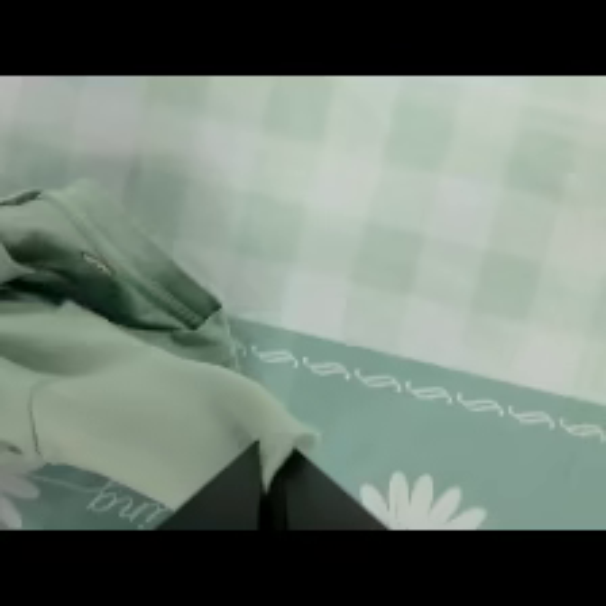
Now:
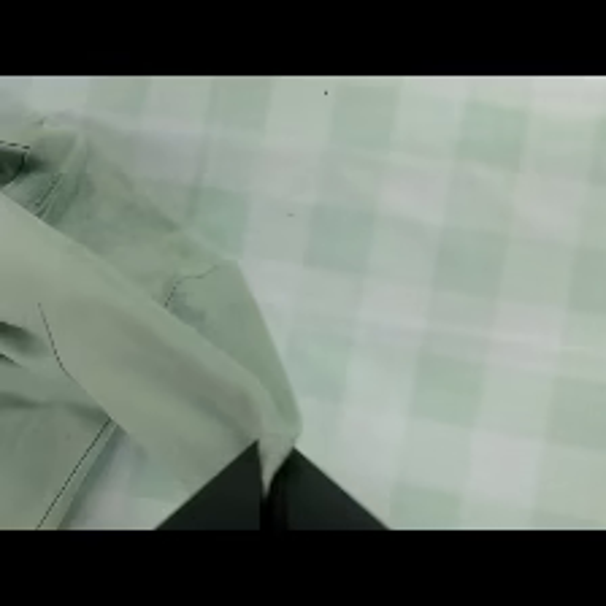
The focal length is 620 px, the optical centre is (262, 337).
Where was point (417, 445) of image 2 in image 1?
[381, 191]
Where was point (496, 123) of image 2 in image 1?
out of view
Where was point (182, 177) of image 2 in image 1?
out of view
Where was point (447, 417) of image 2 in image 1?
[409, 167]
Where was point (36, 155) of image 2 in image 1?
out of view
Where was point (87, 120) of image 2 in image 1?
out of view
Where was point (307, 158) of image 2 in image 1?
out of view
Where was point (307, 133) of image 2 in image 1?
out of view
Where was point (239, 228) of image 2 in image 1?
out of view
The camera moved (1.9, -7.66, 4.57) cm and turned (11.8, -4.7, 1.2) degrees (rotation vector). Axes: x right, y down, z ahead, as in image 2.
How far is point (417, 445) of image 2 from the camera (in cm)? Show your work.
In image 1: (381, 191)
Lens distortion: small
With the camera's turn undone = (381, 191) rotated by (-11.8, 4.7, -1.2) degrees = (429, 317)
Shift in y = 317 - 445 = -128 px
Pixels from centre = 317 - 337 = -20 px
Depth = (focal length × move down - pixels from centre × move ahead) / shift = (620 × (-7.66) - (-20) × 4.57) / (-128) = (-4749.2 - (-91.4)) / (-128) = -4657.8 / (-128) = 36.4 cm
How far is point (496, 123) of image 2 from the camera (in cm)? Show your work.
In image 1: out of view, so can't triangulate
Depth by eye ≈ 37.6 cm
